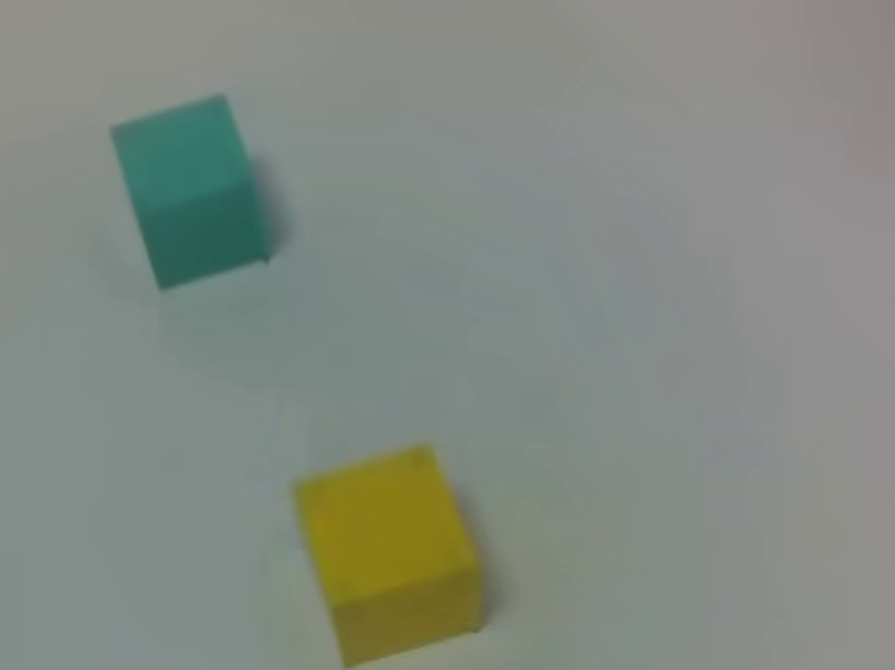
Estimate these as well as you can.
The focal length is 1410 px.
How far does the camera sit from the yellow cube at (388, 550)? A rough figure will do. Approx. 14 inches
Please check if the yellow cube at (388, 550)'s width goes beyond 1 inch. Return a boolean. True
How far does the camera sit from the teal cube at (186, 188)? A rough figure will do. Approx. 17 inches
